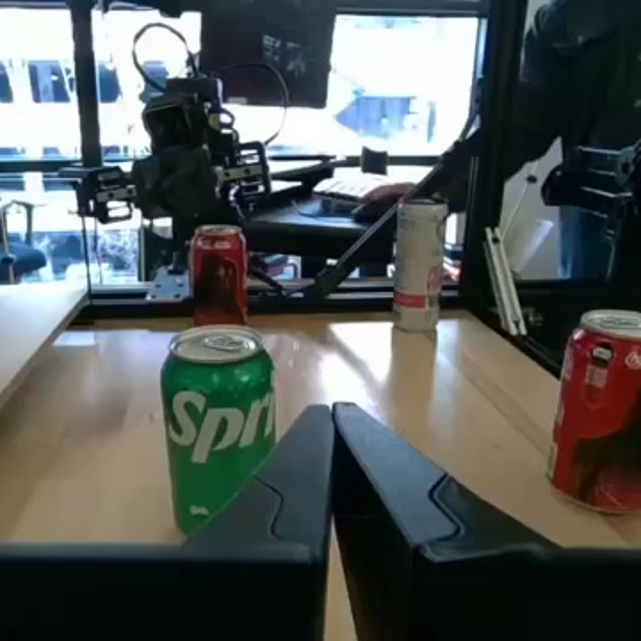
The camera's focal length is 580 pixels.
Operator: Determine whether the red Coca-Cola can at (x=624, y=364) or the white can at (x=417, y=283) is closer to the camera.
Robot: the red Coca-Cola can
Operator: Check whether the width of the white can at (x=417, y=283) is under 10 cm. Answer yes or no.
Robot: yes
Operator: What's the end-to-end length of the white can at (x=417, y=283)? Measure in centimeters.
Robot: 15.7 cm
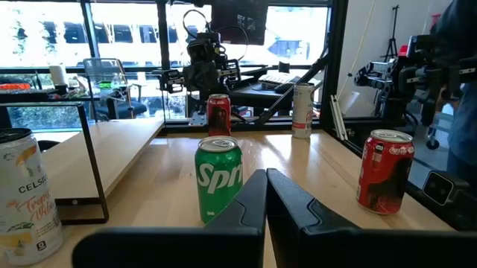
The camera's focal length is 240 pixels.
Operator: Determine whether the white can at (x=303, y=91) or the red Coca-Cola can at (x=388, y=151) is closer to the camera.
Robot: the red Coca-Cola can
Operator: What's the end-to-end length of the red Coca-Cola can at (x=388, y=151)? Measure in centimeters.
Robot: 12.8 cm
